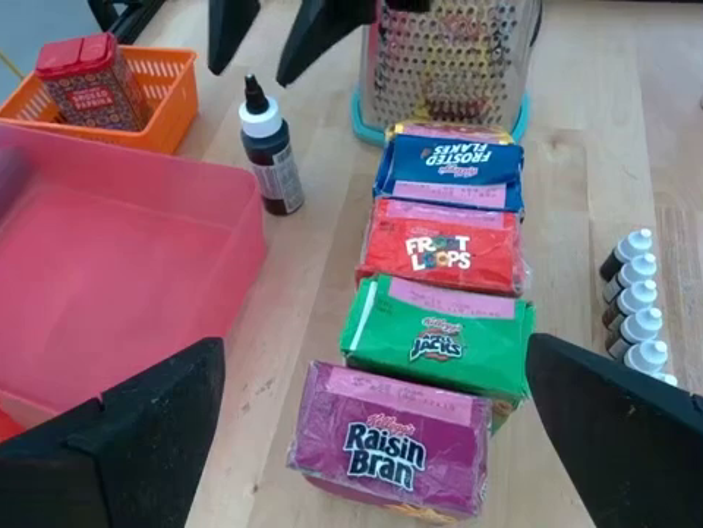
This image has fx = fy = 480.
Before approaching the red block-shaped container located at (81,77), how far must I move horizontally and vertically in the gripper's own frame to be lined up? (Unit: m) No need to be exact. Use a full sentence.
It's 0.22 m left and 0.07 m up in the gripper's frame.
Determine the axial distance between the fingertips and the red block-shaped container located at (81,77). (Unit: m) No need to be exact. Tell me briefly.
0.33 m ahead.
